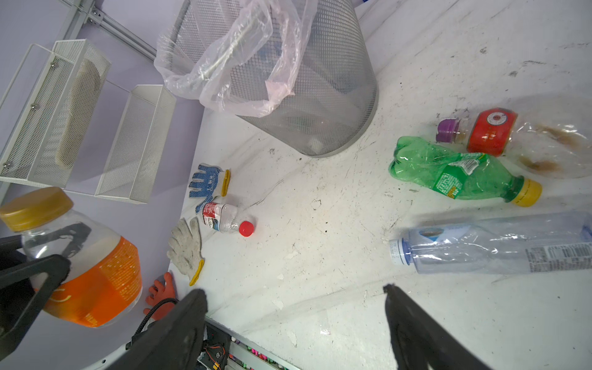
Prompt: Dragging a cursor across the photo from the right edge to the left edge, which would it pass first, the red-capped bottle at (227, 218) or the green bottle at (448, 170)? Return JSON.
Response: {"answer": "the green bottle"}

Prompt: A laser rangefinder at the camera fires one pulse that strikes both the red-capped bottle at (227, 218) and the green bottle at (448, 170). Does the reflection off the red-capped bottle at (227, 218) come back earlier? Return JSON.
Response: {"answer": "no"}

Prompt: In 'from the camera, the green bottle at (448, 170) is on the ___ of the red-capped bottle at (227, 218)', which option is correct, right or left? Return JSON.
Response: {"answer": "right"}

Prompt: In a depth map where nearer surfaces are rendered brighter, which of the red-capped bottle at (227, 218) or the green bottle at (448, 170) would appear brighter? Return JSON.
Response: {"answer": "the green bottle"}

